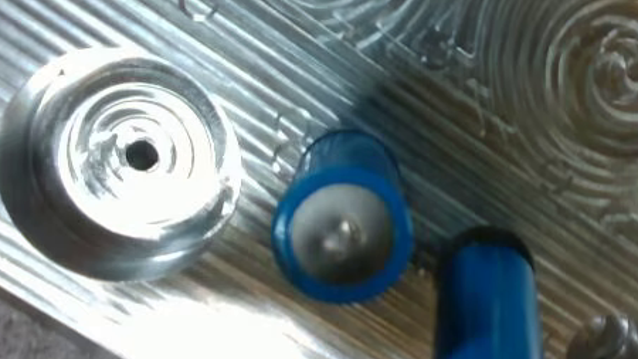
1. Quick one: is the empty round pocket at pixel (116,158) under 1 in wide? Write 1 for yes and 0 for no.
0
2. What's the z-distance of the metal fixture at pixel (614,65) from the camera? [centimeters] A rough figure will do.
15
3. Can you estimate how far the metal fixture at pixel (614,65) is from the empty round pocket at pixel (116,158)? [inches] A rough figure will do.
3
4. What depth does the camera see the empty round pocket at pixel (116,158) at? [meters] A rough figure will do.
0.15
